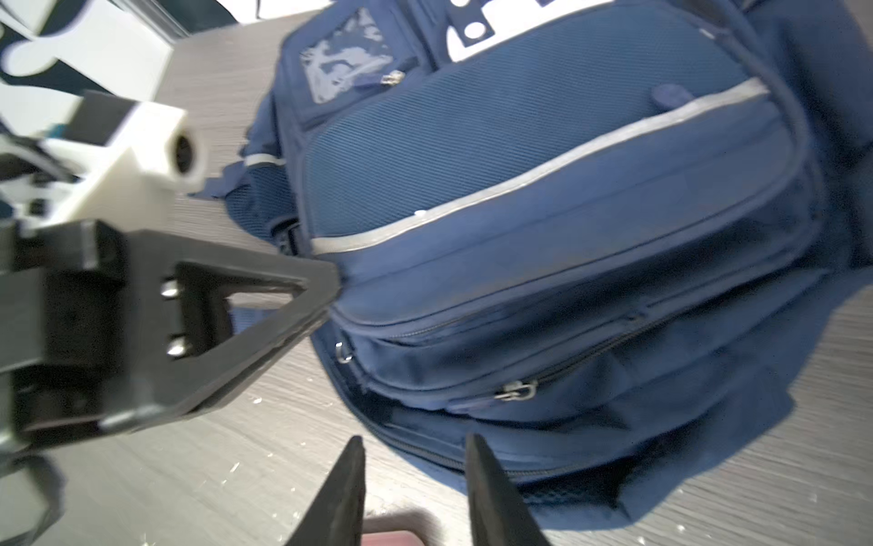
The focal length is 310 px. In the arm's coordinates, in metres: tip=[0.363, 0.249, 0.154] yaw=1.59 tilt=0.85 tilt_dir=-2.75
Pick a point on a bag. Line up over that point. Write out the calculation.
Bag: pixel (583, 207)
Spot straight below the gripper: (468, 421)
Gap right in the picture ≈ 0.064 m
Gap up in the picture ≈ 0.090 m
Picture right, in the arm's axes = (cos(yaw), sin(yaw)) = (cos(1.59), sin(1.59)) = (-0.019, 1.000)
Picture up, in the arm's axes = (-sin(yaw), cos(yaw)) = (-1.000, -0.019)
Move = gap right · picture right + gap up · picture up = 0.064 · (-0.019, 1.000) + 0.090 · (-1.000, -0.019) = (-0.091, 0.062) m
Target = tip + move = (0.363, 0.249) + (-0.091, 0.062) = (0.272, 0.311) m
Distance to move = √((-0.091)² + 0.062²) = 0.110 m
Lined up to begin with (within 0.02 m)? 0.110 ≥ 0.02, so no
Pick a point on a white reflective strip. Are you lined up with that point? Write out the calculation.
White reflective strip: pixel (753, 88)
Spot straight below the gripper: (468, 421)
Gap right in the picture ≈ 0.143 m
Gap up in the picture ≈ 0.139 m
Picture right, in the arm's axes = (cos(yaw), sin(yaw)) = (cos(1.59), sin(1.59)) = (-0.019, 1.000)
Picture up, in the arm's axes = (-sin(yaw), cos(yaw)) = (-1.000, -0.019)
Move = gap right · picture right + gap up · picture up = 0.143 · (-0.019, 1.000) + 0.139 · (-1.000, -0.019) = (-0.142, 0.140) m
Target = tip + move = (0.363, 0.249) + (-0.142, 0.140) = (0.221, 0.389) m
Distance to move = √((-0.142)² + 0.140²) = 0.199 m
Lined up (within 0.02 m)? 0.199 ≥ 0.02, so no
